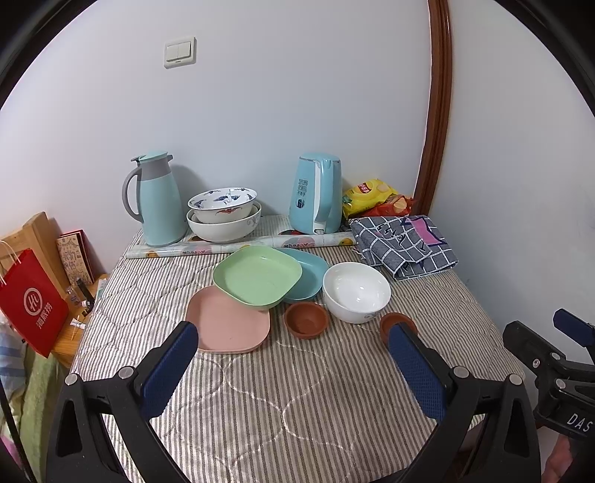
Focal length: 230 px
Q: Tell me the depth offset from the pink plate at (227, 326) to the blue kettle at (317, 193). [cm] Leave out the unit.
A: 16.1
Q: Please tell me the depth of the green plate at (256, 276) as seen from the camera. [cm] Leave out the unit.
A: 42.6
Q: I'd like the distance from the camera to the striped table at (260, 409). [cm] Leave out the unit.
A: 26.1
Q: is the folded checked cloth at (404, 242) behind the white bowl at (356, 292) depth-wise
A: Yes
